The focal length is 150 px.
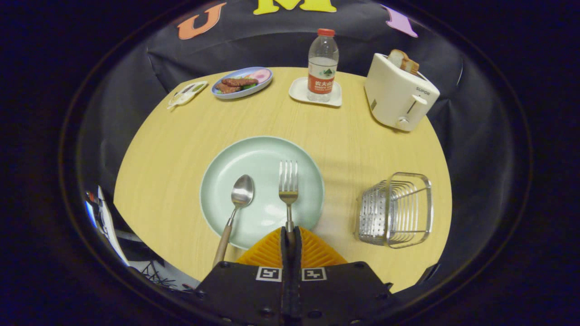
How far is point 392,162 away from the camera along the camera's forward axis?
0.246 meters

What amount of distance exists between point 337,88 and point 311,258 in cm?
44.0

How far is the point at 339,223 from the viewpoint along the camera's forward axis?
201 mm

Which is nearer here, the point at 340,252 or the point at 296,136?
the point at 340,252

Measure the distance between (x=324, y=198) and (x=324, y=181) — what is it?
4.2 cm

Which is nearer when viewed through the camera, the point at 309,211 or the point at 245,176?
the point at 309,211

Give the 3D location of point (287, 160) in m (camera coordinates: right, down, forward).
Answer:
(-0.011, -0.010, 0.248)

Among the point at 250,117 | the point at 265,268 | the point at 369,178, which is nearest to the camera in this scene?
the point at 265,268

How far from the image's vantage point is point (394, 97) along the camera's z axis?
20.9 centimetres

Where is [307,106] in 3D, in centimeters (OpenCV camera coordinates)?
(3.2, -16.2, 32.5)

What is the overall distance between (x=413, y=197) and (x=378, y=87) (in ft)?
0.937

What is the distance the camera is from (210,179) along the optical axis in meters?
0.225

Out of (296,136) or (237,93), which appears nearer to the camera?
(296,136)

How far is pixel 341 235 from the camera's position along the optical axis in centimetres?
19.1

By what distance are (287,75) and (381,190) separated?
49.3 centimetres

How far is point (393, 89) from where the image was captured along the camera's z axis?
0.197 meters

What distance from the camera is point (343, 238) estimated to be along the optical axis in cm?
18.8

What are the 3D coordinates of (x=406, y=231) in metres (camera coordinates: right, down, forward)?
(0.202, 0.136, 0.174)

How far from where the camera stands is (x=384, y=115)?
0.264 meters

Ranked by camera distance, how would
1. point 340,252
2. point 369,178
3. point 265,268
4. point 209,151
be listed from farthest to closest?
point 209,151, point 369,178, point 340,252, point 265,268

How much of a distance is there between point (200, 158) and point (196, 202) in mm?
106

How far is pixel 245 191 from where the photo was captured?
0.223 m
